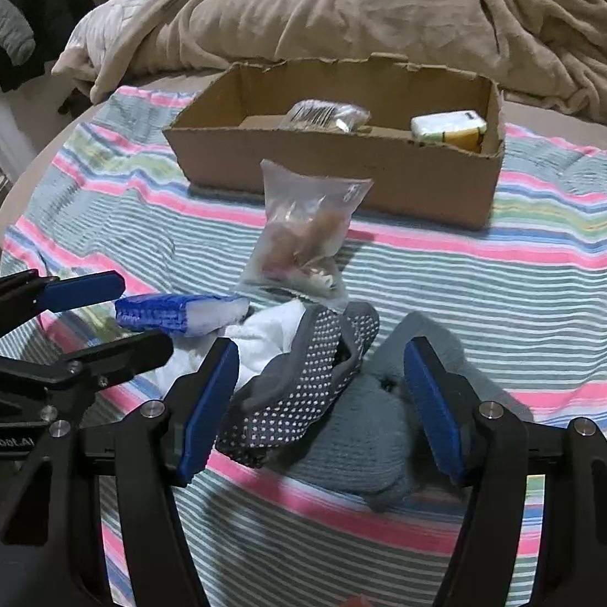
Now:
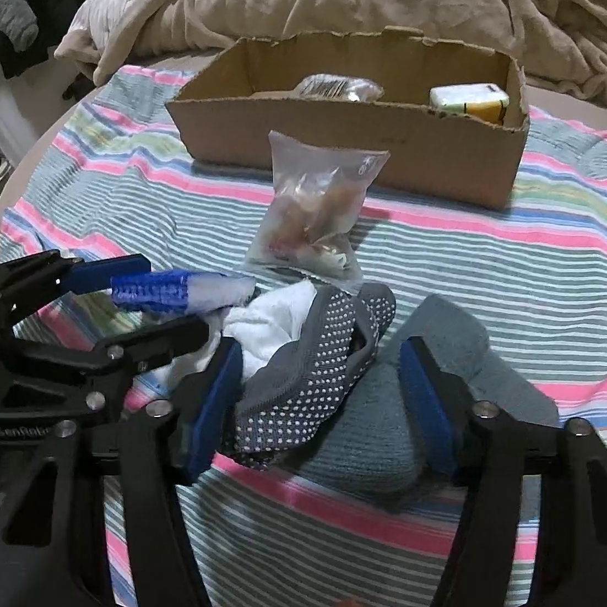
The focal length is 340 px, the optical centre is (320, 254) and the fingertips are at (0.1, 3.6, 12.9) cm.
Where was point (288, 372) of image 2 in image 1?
[279, 378]
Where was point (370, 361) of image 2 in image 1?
[354, 372]
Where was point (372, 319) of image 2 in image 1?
[357, 335]
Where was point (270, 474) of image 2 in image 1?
[261, 475]
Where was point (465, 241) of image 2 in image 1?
[445, 261]
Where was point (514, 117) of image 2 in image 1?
[491, 143]
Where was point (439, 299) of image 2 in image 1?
[420, 316]
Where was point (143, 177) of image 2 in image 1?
[142, 199]
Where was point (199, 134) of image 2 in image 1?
[194, 159]
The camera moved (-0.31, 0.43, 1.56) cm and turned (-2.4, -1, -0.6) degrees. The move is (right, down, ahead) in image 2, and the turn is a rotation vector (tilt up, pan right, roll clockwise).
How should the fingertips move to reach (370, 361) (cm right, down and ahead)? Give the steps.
Match in image 1: (354, 372)
Lens distortion: small
Without the rotation = (354, 372) rotated by (2.4, 1, 0.6) degrees = (358, 357)
Shift in x = 358 - 370 = -12 px
Pixels from centre = 358 - 320 = 38 px
Depth = (focal length * move right - pixels from centre * move ahead) / shift = (340 * (-0.31) - 38 * 1.56) / (-12) = (-105.4 - 59.28) / (-12) = -164.68 / (-12) = 13.7 cm
Right of the camera ~ 2.1 cm
Down from the camera ~ 4.5 cm
From the fingertips = (right, down, depth) - fingertips = (2.1, 4.5, 13.7) - (0.1, 3.6, 12.9) = (2.0, 0.9, 0.8) cm
Between the fingers? maybe
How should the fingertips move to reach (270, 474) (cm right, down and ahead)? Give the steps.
Match in image 1: (261, 475)
Lens distortion: too large to triangulate
Depth ~ 13.1 cm
Right of the camera ~ -2.3 cm
Down from the camera ~ 10.1 cm
From the fingertips = (right, down, depth) - fingertips = (-2.3, 10.1, 13.1) - (0.1, 3.6, 12.9) = (-2.4, 6.5, 0.2) cm
Between the fingers? no
